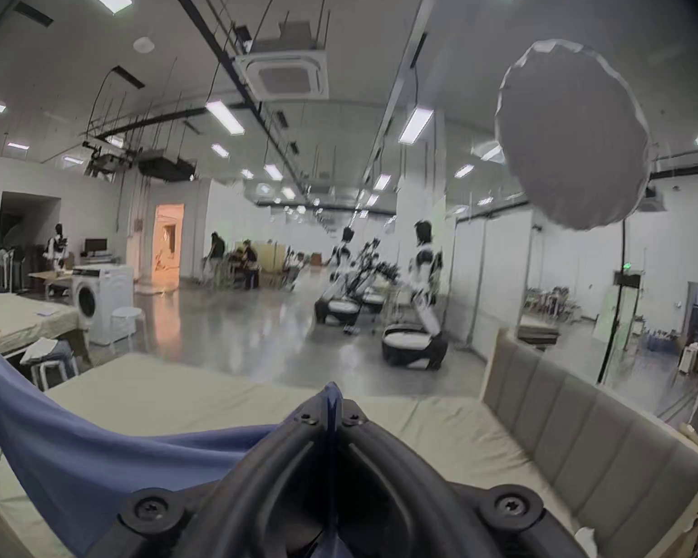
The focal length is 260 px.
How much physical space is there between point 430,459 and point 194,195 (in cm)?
827.4

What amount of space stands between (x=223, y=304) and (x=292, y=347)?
2690 mm

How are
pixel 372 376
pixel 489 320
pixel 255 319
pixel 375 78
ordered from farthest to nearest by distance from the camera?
pixel 375 78
pixel 255 319
pixel 489 320
pixel 372 376

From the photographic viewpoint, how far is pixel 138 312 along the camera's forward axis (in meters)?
1.928

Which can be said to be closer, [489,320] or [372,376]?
[372,376]

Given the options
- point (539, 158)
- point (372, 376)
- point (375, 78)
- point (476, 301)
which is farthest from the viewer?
point (375, 78)

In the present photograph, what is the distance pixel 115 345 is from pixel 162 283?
16.520 feet

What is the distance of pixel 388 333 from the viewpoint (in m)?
2.899

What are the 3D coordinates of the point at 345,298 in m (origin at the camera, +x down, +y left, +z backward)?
(0.348, 0.058, -4.511)

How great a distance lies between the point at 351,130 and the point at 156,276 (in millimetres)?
7687

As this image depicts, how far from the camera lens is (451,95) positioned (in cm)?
496.3

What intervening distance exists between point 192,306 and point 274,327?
204.3 cm

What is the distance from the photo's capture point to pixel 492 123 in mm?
5726

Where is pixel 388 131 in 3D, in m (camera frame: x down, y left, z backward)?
(-4.225, -1.188, -6.638)

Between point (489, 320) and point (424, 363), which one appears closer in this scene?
point (424, 363)

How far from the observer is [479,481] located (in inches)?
22.93

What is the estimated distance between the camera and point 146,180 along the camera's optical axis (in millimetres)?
6120

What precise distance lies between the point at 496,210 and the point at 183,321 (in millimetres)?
10090

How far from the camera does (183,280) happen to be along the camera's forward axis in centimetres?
685.1

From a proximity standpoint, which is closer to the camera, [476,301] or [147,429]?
[147,429]

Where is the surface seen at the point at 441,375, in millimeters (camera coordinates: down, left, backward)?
(1010, -996, -2519)

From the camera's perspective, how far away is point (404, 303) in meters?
6.019

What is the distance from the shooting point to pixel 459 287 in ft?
13.110
